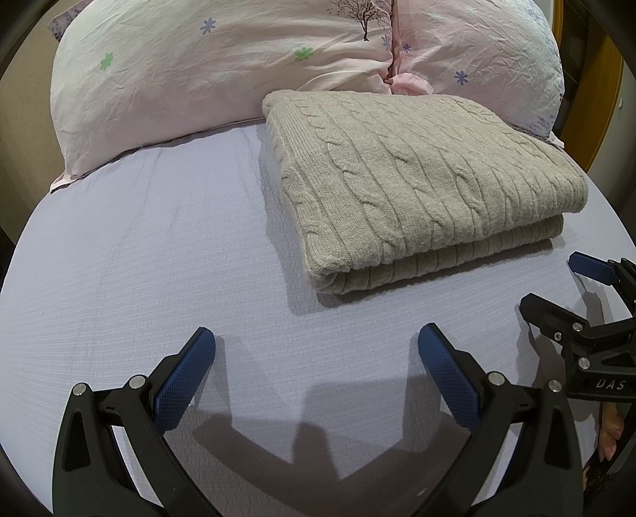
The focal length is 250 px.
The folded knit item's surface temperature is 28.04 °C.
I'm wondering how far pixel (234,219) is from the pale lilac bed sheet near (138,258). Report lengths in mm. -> ~68 millimetres
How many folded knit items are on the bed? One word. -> One
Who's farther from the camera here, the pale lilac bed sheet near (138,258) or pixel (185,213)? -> Probably pixel (185,213).
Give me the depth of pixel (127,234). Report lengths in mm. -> It's 136 millimetres away.
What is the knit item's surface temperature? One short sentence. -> Its surface temperature is 28.04 °C.
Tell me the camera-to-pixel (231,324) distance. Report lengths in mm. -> Looks like 110 millimetres.
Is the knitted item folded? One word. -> Yes
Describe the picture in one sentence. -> A folded beige cable-knit item lies on a pale lilac bed sheet in front of patterned pillows, with black and blue gripper fingers in the foreground.
